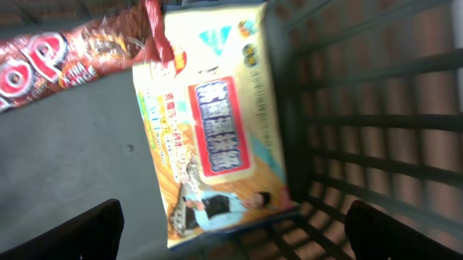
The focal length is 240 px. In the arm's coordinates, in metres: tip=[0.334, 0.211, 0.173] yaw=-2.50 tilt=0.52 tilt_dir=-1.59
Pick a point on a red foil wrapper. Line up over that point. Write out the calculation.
Red foil wrapper: pixel (52, 61)
Going straight down, the gripper lands at: (185, 159)
Error right in the image ≈ -0.106 m
Error up in the image ≈ 0.083 m
Image right, in the arm's axes = (cos(yaw), sin(yaw)) = (cos(-2.50), sin(-2.50)) = (-0.801, -0.598)
Image up, in the arm's axes = (-sin(yaw), cos(yaw)) = (0.598, -0.801)
Move = error right × image right + error up × image up = -0.106 × (-0.801, -0.598) + 0.083 × (0.598, -0.801) = (0.135, -0.003) m
New position = tip + move = (0.334, 0.211) + (0.135, -0.003) = (0.469, 0.208) m
Distance to move = √(0.135² + (-0.003)²) = 0.135 m
Lined up before the move (within 0.02 m)? 0.135 ≥ 0.02, so no
